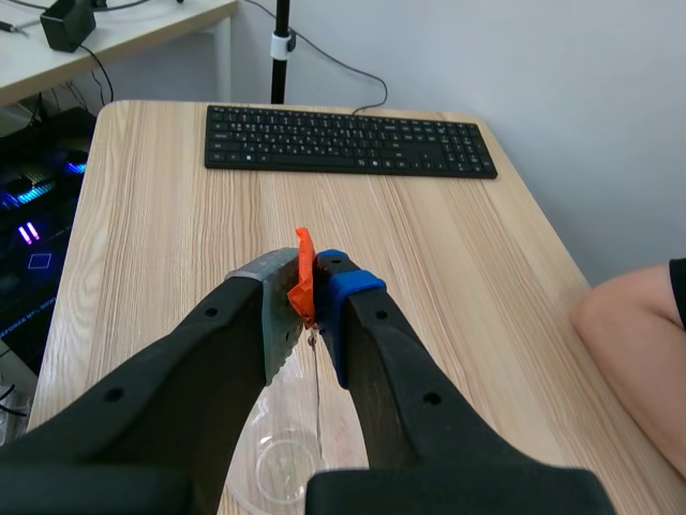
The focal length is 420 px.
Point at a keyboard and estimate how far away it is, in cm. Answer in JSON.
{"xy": [247, 138], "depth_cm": 55.8}
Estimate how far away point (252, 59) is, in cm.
89.5
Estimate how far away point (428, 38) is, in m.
0.688
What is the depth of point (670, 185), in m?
0.634
